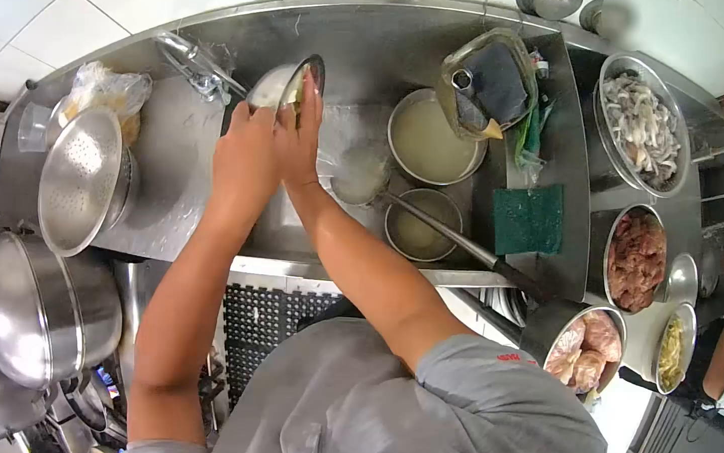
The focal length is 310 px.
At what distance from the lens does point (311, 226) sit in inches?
14.95

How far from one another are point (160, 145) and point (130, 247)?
0.717ft

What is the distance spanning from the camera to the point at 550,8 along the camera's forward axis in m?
0.295

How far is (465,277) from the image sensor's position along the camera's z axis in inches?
18.37

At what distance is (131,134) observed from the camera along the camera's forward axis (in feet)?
1.564

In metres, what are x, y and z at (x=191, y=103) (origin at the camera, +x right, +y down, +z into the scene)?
(-0.333, -0.241, 0.505)

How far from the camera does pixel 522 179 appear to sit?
450 mm

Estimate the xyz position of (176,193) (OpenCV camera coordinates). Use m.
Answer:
(-0.338, -0.058, 0.490)

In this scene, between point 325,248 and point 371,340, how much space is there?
126 millimetres

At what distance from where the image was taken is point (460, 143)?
581 millimetres

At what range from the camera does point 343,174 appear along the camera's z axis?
64.2 centimetres

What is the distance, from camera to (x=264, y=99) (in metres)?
0.331

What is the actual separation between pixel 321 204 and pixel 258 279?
3.570 feet

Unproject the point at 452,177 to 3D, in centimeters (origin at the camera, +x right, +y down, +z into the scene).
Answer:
(18.6, -9.8, 60.9)

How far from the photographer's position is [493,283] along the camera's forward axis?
1.547ft
